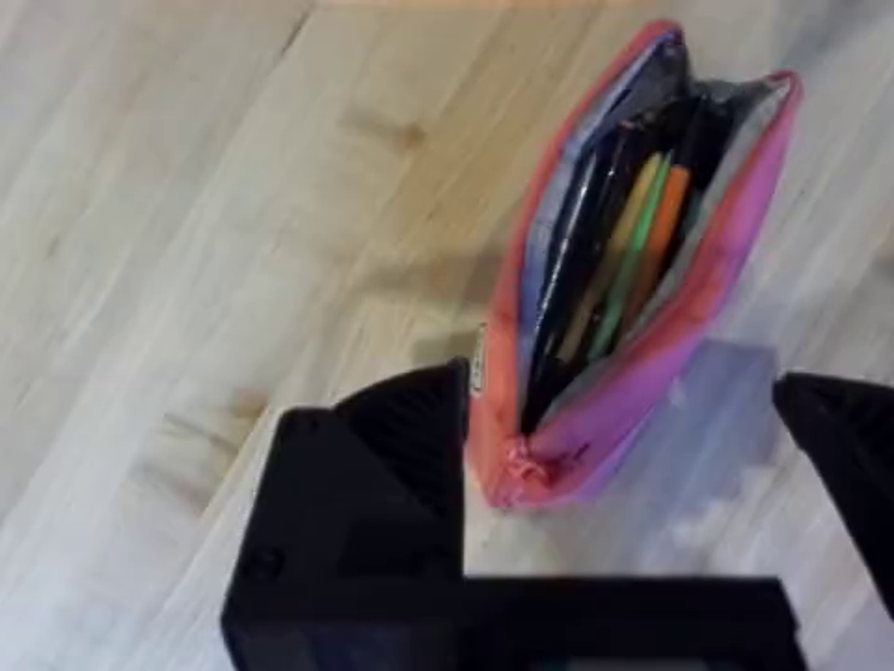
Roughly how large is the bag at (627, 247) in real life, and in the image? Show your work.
Physical span ≈ 21.5 cm
Endpoints: (520, 506), (697, 80)
Apparent span = √((697 − 520)² + (506 − 80)²) = 461 px
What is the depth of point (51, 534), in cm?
37.1
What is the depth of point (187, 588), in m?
0.367
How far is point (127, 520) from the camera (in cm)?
36.9
